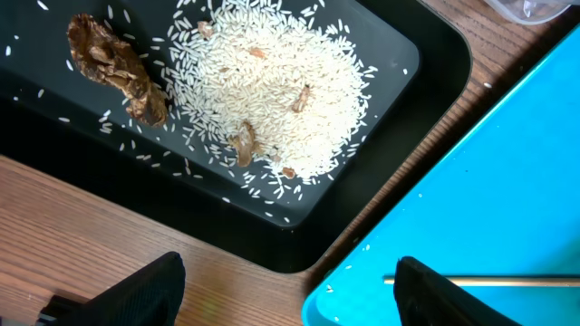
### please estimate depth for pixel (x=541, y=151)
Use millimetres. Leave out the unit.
215

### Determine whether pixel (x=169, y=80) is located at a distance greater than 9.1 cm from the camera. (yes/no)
yes

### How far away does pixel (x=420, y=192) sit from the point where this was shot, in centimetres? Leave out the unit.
23.0

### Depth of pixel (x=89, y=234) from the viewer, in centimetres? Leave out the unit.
24.9

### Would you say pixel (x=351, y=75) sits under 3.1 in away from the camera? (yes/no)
no

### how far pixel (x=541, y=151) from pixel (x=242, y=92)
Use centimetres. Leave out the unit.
22.0

